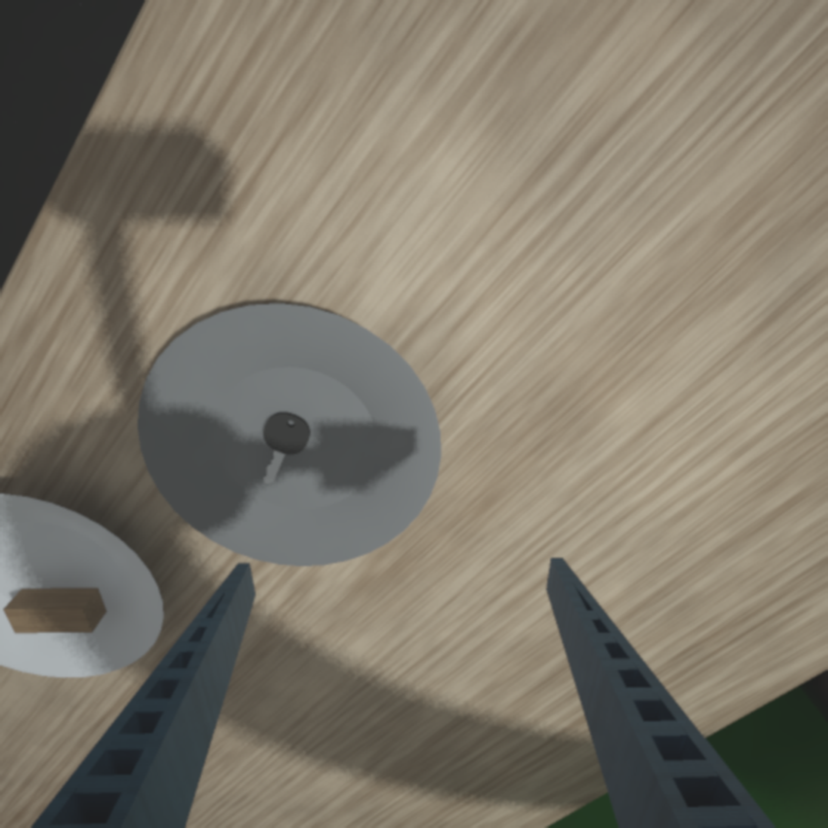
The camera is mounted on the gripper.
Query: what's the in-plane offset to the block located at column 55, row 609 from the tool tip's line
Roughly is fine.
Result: left: 21cm, then down: 12cm
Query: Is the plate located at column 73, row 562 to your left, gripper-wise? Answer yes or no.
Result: yes
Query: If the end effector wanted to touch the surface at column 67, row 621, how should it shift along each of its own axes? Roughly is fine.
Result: left: 21cm, then down: 13cm, then forward: 11cm
